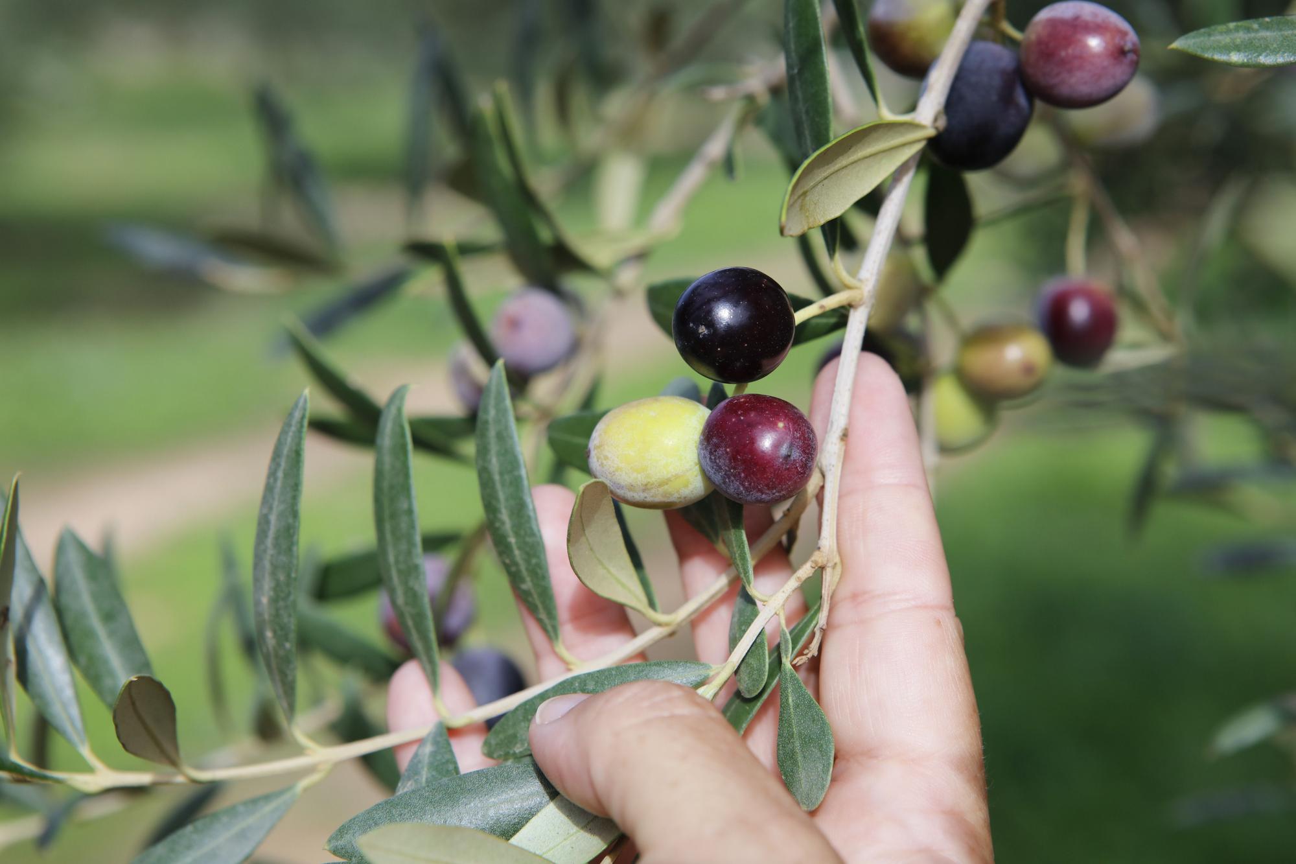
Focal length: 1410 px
The narrow green leaf seen at column 280, row 559 lies at a distance from the ripe olive cluster seen at column 718, row 433 of about 8.1 cm.
In camera coordinates, the unripe green olive seen at column 650, row 453 has a depth of 21.3 cm.
From where the picture was taken, the ripe olive cluster seen at column 718, row 433 is about 20.6 cm away.
Going straight from pixel column 707, row 358 to the unripe green olive seen at column 650, row 453 covers 1.9 cm.
The camera sees pixel column 707, row 358 at a depth of 20.3 cm.
From the look of it, the narrow green leaf seen at column 280, row 559 is 23.6 cm from the camera.
From the look of it, pixel column 626, row 430 is 21.5 cm from the camera.
